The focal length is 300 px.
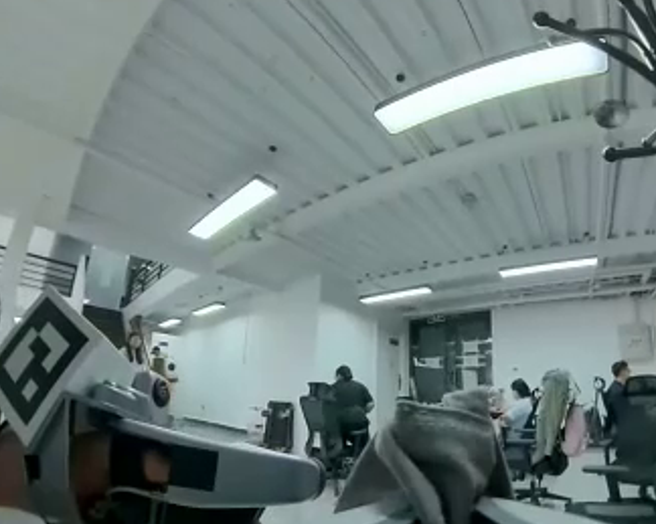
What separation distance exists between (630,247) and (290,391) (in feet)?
16.081

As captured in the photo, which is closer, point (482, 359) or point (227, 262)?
point (482, 359)

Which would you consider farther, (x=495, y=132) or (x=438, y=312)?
(x=438, y=312)

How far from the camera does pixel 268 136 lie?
250.9cm

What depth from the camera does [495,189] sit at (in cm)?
254.0

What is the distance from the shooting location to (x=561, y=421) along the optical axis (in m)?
1.501

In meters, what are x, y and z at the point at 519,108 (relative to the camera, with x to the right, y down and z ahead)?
(1.137, -1.106, 1.762)

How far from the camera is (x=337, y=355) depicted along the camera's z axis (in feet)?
14.323

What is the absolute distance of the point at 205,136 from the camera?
256.9 centimetres

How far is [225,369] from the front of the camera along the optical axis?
5374 mm

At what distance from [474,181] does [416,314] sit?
2.407 meters

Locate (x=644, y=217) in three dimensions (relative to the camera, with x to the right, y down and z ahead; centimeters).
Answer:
(311.2, -74.1, 213.2)

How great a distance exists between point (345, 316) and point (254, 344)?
1633mm

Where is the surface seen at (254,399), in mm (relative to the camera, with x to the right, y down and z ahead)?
(-1286, 2088, 4792)

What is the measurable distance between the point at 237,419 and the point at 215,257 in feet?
8.551

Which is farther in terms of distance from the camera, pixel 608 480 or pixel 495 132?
pixel 495 132

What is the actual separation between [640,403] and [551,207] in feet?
6.736

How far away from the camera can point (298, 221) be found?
10.875 ft

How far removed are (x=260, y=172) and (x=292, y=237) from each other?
107.1 cm

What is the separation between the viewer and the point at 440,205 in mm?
2944

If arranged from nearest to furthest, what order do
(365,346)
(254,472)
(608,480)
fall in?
1. (254,472)
2. (608,480)
3. (365,346)

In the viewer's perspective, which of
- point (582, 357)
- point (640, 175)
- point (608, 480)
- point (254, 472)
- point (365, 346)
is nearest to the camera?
point (254, 472)

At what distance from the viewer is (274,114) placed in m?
2.313
